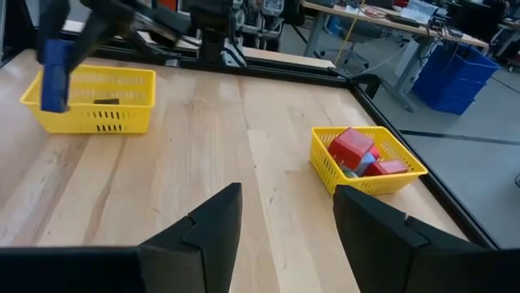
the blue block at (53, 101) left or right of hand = left
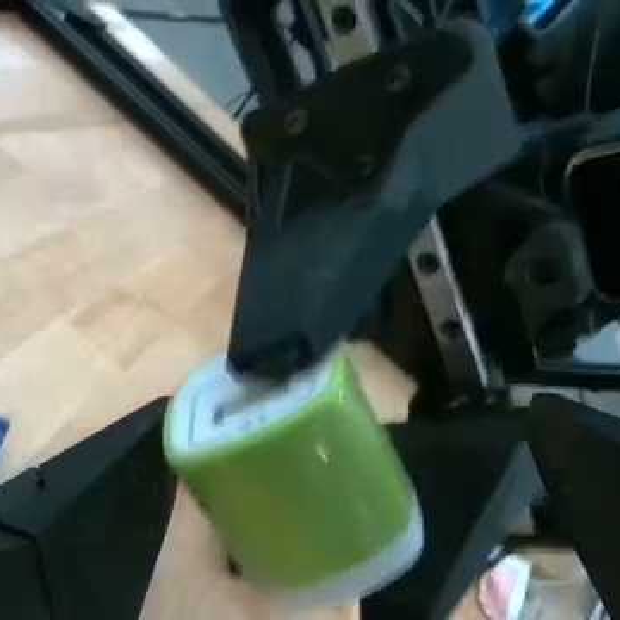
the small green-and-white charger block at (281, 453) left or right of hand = left
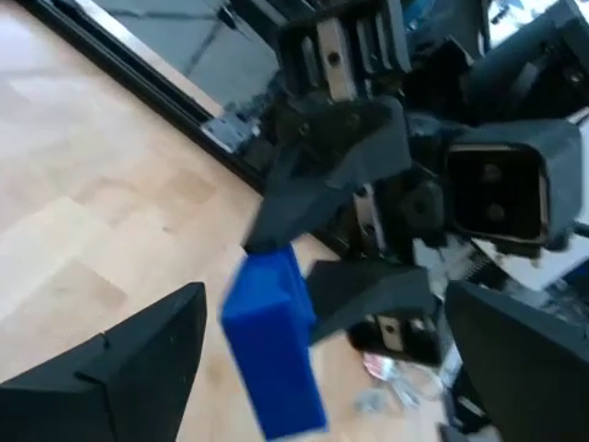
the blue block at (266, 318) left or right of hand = left
